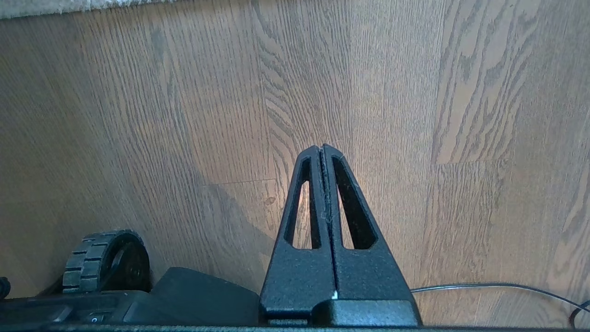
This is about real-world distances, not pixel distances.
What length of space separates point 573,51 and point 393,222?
35.1 cm

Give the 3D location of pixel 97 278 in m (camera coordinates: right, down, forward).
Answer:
(-0.283, 0.159, 0.423)

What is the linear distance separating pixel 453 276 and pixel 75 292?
63.3 cm

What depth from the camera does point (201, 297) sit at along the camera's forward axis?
478 mm

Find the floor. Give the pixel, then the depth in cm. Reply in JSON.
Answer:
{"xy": [184, 115], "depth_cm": 45.0}

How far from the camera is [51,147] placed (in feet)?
1.553

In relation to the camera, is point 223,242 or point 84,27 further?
point 223,242

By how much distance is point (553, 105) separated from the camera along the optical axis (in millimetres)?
440

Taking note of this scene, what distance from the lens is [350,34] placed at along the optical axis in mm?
402

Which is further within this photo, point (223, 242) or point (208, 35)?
point (223, 242)

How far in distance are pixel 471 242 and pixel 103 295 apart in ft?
1.908

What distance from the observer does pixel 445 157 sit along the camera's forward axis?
0.470 meters

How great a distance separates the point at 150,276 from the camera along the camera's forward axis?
576 mm

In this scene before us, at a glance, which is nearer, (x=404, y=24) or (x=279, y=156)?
(x=404, y=24)

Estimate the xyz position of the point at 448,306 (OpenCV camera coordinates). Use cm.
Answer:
(30.8, 28.1, 59.4)

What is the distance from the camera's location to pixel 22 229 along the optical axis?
53.8cm

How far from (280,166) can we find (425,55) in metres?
0.266

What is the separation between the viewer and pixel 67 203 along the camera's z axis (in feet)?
1.688
